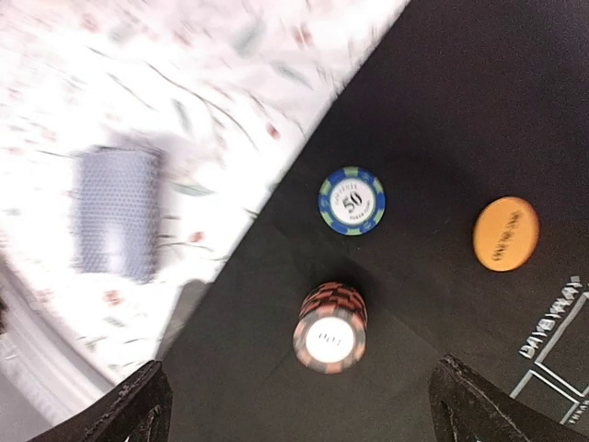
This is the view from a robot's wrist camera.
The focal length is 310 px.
I'd like the distance from the camera to the point at (140, 125).
(A) 20.0 cm
(B) 10.0 cm
(C) 40.1 cm
A

The orange button at (505, 233): more than 30 cm from the lens or not?
(A) Yes
(B) No
B

What is the true 3D distance from the point at (344, 292) to the single blue chip at (352, 202)?
(A) 5.3 cm
(B) 2.7 cm
(C) 3.8 cm
A

